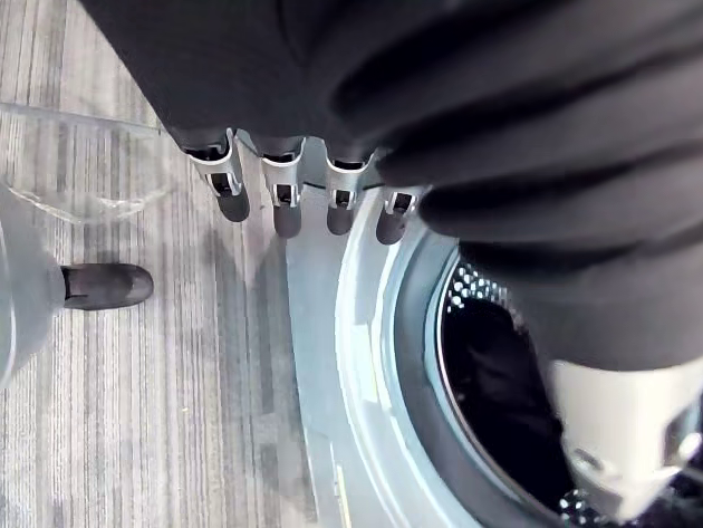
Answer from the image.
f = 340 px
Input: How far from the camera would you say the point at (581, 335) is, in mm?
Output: Roughly 79 mm.
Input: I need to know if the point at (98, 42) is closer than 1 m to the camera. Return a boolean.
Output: True
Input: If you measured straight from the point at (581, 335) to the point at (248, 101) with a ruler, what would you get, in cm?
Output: Roughly 9.7 cm.
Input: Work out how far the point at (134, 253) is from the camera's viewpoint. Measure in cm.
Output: It's roughly 56.5 cm from the lens.
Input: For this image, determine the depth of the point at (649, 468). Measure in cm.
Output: 10.9 cm.
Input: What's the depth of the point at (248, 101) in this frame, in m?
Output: Depth: 0.083 m.
